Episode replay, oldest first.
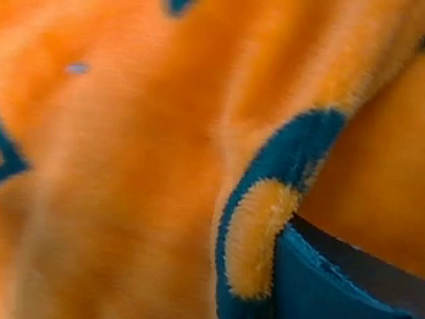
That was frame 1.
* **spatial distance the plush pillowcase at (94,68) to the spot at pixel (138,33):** 16 mm
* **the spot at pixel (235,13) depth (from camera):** 146 mm
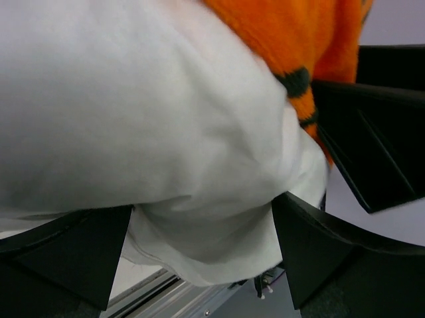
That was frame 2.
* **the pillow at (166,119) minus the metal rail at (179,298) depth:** -296 mm
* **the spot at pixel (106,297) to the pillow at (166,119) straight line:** 87 mm
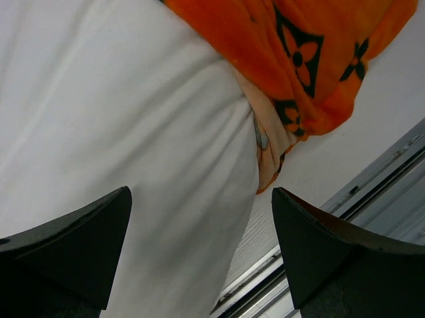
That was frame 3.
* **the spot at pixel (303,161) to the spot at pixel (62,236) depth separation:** 298 mm
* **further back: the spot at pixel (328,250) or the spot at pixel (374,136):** The spot at pixel (374,136)
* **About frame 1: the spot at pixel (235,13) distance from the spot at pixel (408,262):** 74 mm
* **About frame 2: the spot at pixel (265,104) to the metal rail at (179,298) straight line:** 365 mm
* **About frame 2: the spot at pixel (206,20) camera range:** 77 mm
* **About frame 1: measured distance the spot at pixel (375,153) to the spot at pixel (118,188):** 64 mm
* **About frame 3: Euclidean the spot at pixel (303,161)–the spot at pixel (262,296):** 203 mm
